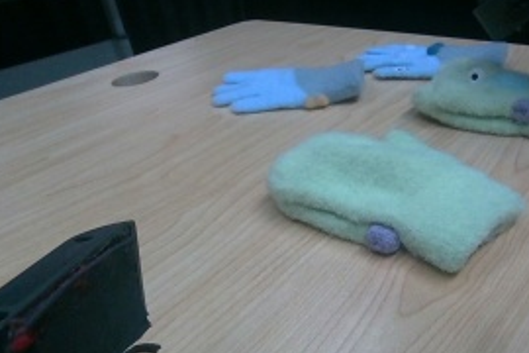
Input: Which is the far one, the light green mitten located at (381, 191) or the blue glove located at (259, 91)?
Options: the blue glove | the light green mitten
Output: the blue glove
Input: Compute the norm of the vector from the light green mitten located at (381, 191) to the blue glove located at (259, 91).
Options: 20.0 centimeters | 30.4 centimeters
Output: 20.0 centimeters
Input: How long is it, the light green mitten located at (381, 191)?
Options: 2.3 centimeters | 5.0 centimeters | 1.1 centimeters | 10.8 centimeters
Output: 10.8 centimeters
